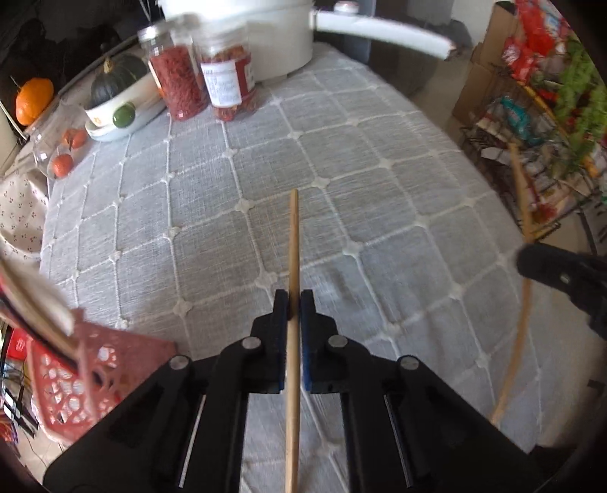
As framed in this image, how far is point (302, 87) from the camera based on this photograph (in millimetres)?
273

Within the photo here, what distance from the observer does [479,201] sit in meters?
0.189

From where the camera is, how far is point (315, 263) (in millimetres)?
176

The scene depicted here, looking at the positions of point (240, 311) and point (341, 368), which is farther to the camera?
point (240, 311)

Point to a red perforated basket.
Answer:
[102, 360]

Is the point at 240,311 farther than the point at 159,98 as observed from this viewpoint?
No

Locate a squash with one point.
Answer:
(111,82)

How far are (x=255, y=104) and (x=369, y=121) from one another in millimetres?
140

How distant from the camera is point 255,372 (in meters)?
0.068

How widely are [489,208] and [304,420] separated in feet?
0.873

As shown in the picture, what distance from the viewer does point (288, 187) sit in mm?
206

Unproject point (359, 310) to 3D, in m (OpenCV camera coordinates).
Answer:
(0.048, 0.052, 0.159)

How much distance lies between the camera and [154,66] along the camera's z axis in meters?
0.180

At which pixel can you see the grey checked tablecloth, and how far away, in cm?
[379,170], 20.9 cm

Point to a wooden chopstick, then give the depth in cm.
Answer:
(293, 234), 15.1 cm

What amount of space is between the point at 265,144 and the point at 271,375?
0.217 meters

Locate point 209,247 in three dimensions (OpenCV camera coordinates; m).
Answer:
(-0.069, 0.007, 0.186)

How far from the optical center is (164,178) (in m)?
0.219

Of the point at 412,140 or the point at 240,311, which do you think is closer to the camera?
the point at 240,311

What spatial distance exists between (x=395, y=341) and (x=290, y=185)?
15.7cm

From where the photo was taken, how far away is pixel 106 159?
245mm
